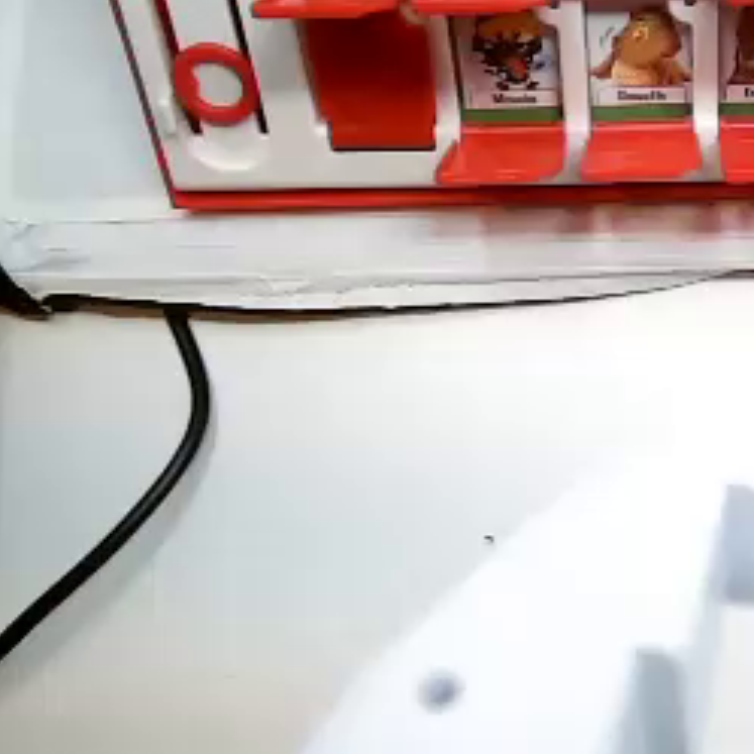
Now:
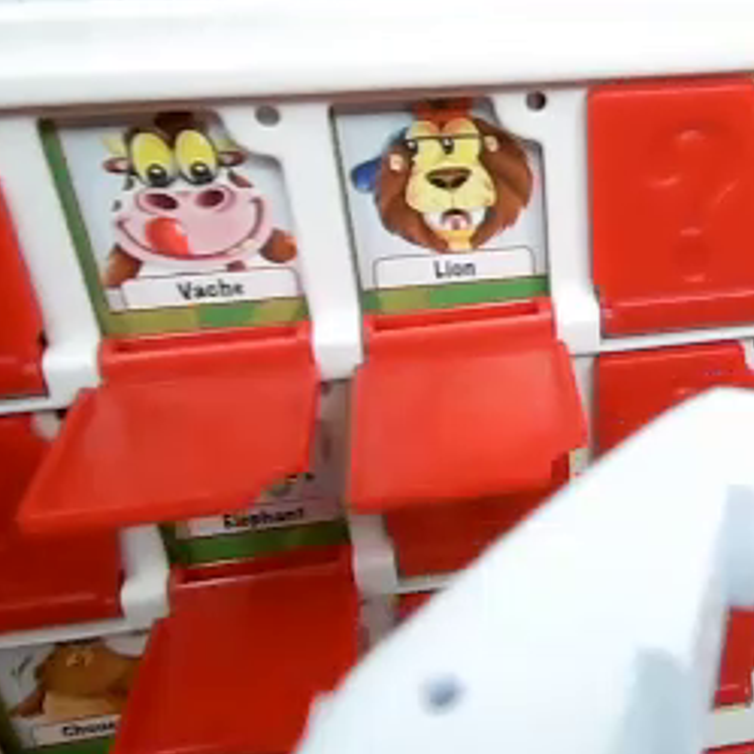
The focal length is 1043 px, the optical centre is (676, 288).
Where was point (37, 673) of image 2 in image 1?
[614, 42]
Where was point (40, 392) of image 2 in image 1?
out of view
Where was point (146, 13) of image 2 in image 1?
out of view
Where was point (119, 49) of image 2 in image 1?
out of view
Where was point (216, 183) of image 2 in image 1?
out of view
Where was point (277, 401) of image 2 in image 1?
out of view
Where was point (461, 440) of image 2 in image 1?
out of view
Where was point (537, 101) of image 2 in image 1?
out of view
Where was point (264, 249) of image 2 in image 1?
out of view
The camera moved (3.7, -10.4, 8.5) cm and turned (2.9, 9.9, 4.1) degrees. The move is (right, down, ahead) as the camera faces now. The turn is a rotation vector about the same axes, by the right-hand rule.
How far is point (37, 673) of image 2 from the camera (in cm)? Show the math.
In image 1: (614, 42)
Lens distortion: small
With the camera's turn undone = (614, 42) rotated by (-2.9, -9.9, -4.1) degrees = (415, 103)
Shift in y = 103 - 673 = -570 px
Pixels from centre = 103 - 288 = -185 px
Depth = (focal length * move down - pixels from centre * move ahead) / shift = (1043 * (-10.4) - (-185) * 8.5) / (-570) = (-10847.2 - (-1572.5)) / (-570) = -9274.7 / (-570) = 16.3 cm
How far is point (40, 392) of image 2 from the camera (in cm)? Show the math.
In image 1: out of view, so can't triangulate
Depth by eye ≈ 13.1 cm
